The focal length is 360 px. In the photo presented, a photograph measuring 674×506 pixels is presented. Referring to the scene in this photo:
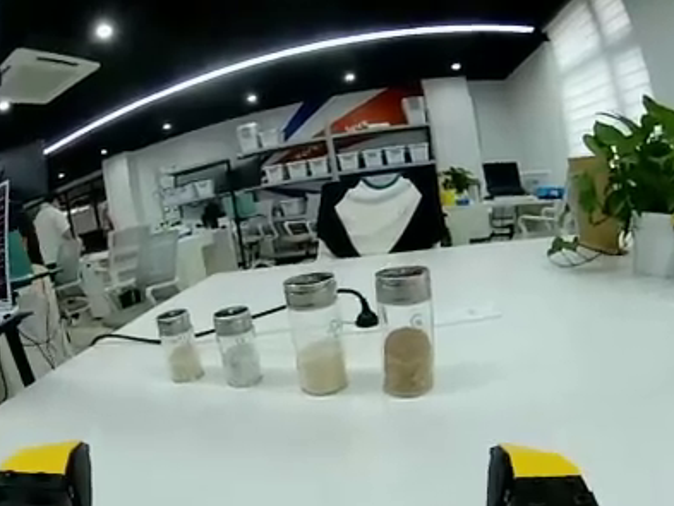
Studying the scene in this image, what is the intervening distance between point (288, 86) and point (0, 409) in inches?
224.22

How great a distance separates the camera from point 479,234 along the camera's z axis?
14.670 feet

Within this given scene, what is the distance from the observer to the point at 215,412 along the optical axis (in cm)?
34.1

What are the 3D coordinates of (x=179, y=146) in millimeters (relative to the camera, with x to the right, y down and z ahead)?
(-2619, -1874, 5550)

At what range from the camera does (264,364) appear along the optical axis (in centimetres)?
45.5

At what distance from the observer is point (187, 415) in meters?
0.34

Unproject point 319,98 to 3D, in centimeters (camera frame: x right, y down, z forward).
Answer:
(-21.4, -247.7, 541.0)

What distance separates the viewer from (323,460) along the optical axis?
0.847 ft

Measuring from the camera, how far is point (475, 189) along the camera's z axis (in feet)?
10.26

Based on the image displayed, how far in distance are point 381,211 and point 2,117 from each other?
4531 mm

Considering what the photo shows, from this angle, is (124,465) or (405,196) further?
(405,196)

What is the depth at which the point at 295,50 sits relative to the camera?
11.843 feet

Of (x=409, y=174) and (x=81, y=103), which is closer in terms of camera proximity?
(x=409, y=174)

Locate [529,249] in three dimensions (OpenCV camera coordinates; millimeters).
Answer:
(554, -21, 933)

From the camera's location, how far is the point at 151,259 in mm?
2370

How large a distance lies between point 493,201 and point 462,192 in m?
0.33

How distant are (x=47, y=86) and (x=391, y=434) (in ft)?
12.53

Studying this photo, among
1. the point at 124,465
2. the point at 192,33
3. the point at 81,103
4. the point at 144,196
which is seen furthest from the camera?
the point at 144,196

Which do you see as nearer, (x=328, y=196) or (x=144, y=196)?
(x=328, y=196)

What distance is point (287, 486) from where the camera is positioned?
9.04 inches

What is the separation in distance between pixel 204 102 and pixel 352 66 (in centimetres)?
235.6

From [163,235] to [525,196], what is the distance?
306.6 cm

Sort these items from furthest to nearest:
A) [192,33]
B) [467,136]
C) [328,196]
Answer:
[467,136], [192,33], [328,196]
